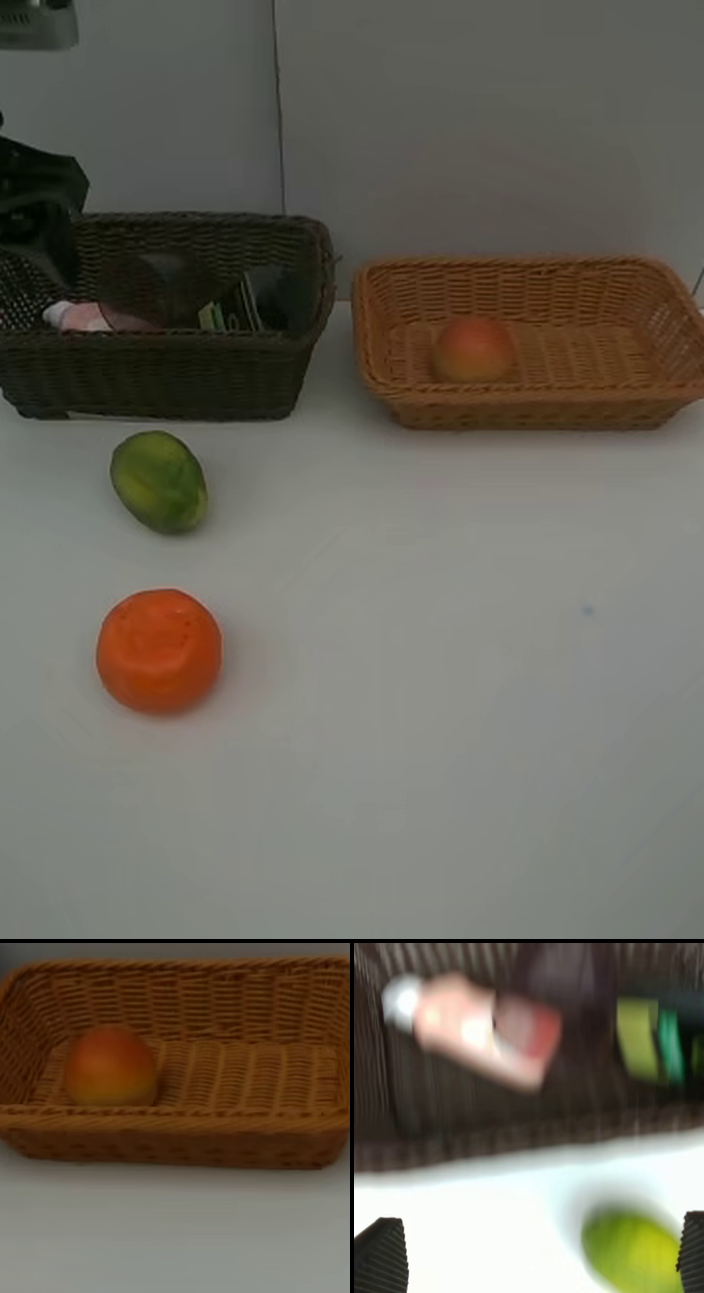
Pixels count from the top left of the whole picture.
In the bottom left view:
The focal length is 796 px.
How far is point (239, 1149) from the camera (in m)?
0.543
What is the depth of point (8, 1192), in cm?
56.0
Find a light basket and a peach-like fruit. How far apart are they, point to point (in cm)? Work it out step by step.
Light basket: at (199, 1141), depth ~ 53.7 cm
Peach-like fruit: at (110, 1066), depth ~ 56.3 cm
Difference across the image ~ 8.4 cm
Depth difference = 56.3 - 53.7 = 2.6 cm
Distance = sqrt(difference across the image**2 + depth difference**2) = sqrt(8.4**2 + 2.6**2) = 8.8 cm
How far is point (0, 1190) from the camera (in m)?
0.563
